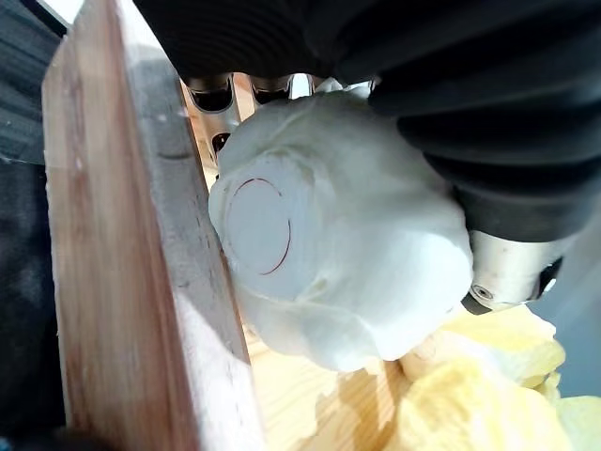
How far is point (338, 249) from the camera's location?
0.249 feet

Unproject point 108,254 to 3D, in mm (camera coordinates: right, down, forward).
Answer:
(-83, 8, 118)

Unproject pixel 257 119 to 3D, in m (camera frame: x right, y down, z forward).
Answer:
(-0.017, -0.038, 0.094)

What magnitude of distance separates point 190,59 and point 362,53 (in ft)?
0.176

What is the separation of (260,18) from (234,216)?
51 mm

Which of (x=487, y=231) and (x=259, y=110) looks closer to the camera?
(x=487, y=231)

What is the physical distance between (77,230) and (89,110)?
56 millimetres

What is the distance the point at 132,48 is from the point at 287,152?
0.259ft

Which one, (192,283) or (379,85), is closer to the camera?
(379,85)

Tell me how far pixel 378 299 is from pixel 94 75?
0.472 ft

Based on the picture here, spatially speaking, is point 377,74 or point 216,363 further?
point 216,363

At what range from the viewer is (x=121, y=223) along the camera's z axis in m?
0.111

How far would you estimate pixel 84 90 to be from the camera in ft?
0.411

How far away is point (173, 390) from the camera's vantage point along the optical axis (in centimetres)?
8.6

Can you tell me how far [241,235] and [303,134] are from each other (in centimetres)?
3.5

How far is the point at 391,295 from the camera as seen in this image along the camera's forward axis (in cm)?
7.2

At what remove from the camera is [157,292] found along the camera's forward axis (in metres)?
0.096

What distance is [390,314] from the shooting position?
7.3 cm

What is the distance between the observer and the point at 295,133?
81 millimetres

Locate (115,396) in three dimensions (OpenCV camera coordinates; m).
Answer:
(-0.074, 0.063, 0.109)

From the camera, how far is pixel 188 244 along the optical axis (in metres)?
0.097
